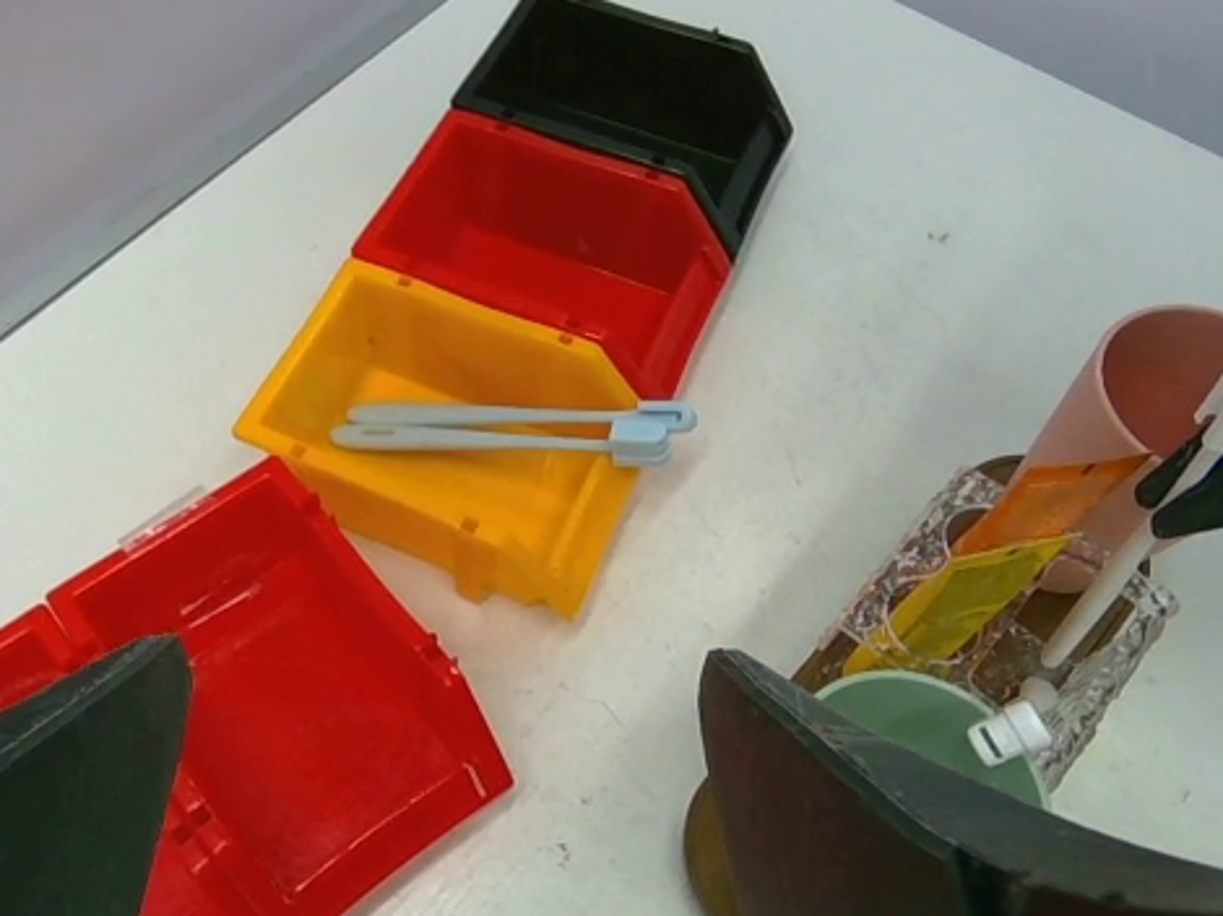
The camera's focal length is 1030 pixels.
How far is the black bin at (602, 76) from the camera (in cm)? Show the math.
Actual span ≈ 18.1 cm
Edges: (509, 24), (775, 167)
Span in pixels = sqrt((775 - 509)^2 + (167 - 24)^2) = 302 px
Depth = focal length * actual span / span in pixels = 1030 * 18.1 / 302 = 61.7 cm
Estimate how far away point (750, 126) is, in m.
0.63
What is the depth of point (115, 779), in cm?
12.3
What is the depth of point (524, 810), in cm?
47.8
